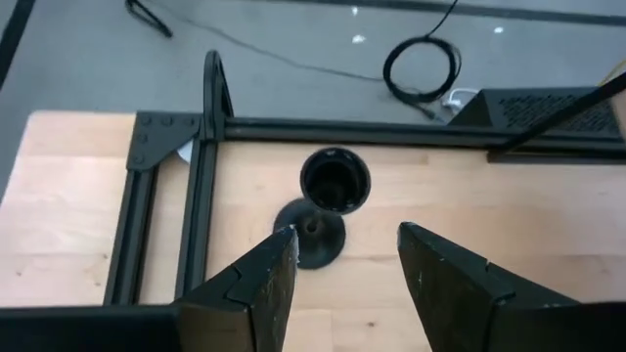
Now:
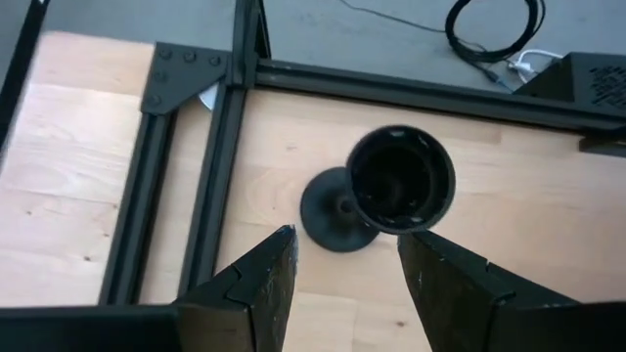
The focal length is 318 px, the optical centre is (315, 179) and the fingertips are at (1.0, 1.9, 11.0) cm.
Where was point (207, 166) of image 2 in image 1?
[189, 210]
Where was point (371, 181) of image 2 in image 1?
[319, 188]
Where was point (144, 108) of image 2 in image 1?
[129, 165]
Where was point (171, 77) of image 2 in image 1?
[152, 138]
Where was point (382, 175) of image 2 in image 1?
[326, 184]
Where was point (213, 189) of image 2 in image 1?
[196, 228]
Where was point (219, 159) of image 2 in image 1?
[199, 203]
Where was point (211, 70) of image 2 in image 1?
[187, 130]
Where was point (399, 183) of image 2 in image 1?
[340, 188]
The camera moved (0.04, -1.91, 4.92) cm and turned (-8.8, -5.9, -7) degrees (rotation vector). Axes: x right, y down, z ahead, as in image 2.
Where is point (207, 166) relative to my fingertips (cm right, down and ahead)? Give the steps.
In image 1: (189, 210)
Lens distortion: small
With the camera's turn undone = (189, 210) rotated by (8.8, 5.9, 7) degrees = (226, 148)
Disparity in x = 226 - 207 = 19 px
Pixels from centre = 226 - 315 = -89 px
Depth = (focal length * move right - pixels from centre * move ahead) / disparity = (318 * 0.04 - (-89) * 4.92) / 19 = (12.72 - (-437.88)) / 19 = 450.6 / 19 = 23.7 cm
Right of the camera = (x - centre x) * depth / focal length = (207 - 315) * 23.7 / 318 = -8.0 cm
Down from the camera = (y - centre y) * depth / focal length = (166 - 179) * 23.7 / 318 = -1.0 cm
Offset = (right, down, depth) - fingertips = (-8.0, -1.0, 23.7) - (1.0, 1.9, 11.0) = (-9.0, -2.9, 12.7) cm
Is that point where the fingertips would close? no
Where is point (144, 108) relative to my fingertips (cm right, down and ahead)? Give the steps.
In image 1: (129, 165)
Lens distortion: small
With the camera's turn undone = (129, 165) rotated by (8.8, 5.9, 7) degrees = (173, 97)
Disparity in x = 173 - 144 = 29 px
Pixels from centre = 173 - 315 = -142 px
Depth = (focal length * move right - pixels from centre * move ahead) / disparity = (318 * 0.04 - (-142) * 4.92) / 29 = (12.72 - (-698.64)) / 29 = 711.36 / 29 = 24.5 cm
Right of the camera ≈ -13.3 cm
Down from the camera ≈ -5.6 cm
Offset = (right, down, depth) - fingertips = (-13.3, -5.6, 24.5) - (1.0, 1.9, 11.0) = (-14.3, -7.5, 13.5) cm
Is that point where the fingertips would close? no
